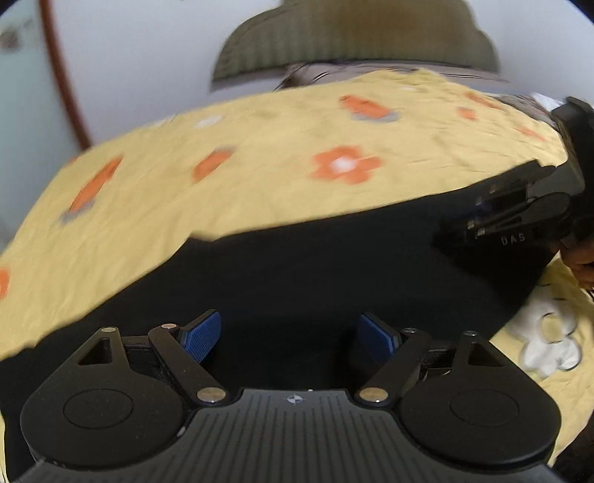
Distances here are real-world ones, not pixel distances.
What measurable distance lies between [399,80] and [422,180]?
62.8 cm

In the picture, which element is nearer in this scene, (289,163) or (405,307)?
(405,307)

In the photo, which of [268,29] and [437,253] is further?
[268,29]

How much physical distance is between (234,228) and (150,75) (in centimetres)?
128.1

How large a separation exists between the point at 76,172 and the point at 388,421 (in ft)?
2.48

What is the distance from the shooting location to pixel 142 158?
0.47 meters

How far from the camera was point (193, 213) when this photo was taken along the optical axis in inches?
12.59

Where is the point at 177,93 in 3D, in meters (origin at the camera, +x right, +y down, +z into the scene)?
(-0.590, -0.777, 1.142)

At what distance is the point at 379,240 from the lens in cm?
22.5

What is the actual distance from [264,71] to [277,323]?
1.39 m

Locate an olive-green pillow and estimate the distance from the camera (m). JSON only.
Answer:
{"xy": [356, 41], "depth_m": 1.143}

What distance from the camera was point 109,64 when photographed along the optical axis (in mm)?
892

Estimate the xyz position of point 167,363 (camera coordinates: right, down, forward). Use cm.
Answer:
(-3.8, 3.5, 7.1)

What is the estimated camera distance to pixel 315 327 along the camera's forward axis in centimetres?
17.2

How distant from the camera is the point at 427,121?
467 millimetres

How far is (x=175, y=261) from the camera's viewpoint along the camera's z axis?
0.24 meters

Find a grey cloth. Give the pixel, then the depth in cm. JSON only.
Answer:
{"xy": [334, 71], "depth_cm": 96.7}

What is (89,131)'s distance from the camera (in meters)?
1.08

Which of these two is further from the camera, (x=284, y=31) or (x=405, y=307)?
(x=284, y=31)
